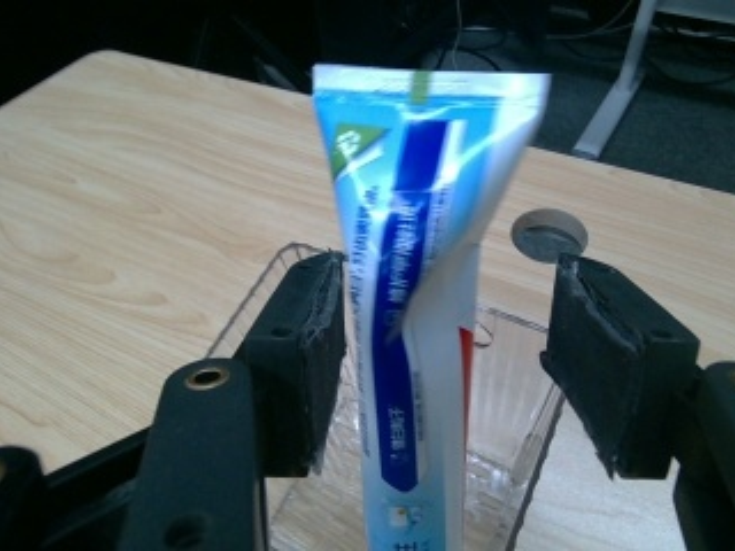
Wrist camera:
Report the depth value at the spot at (125, 67). I need it in mm. -> Around 548 mm.
What's the depth of the spot at (515, 35) in this frame in mm? -> Around 1675 mm.
Between the spot at (42, 249) and the spot at (398, 226), how far is it in mm? -> Around 393 mm.
the camera and the spot at (42, 260) less than 600 mm apart? -> Yes.
From this vantage point, how far off is the spot at (12, 308) in mm? -> Around 351 mm.
the depth at the spot at (568, 340) in mm? -> Around 91 mm.
